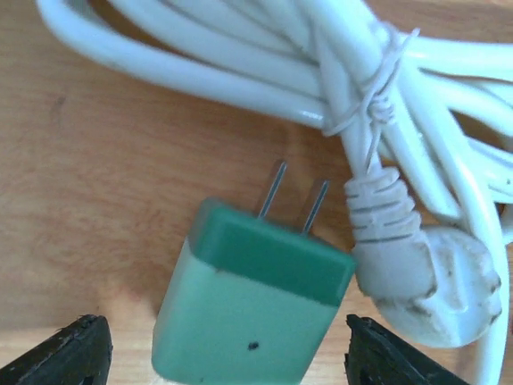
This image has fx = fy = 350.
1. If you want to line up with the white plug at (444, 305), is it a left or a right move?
right
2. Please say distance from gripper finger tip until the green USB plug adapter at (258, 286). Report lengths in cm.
2.2
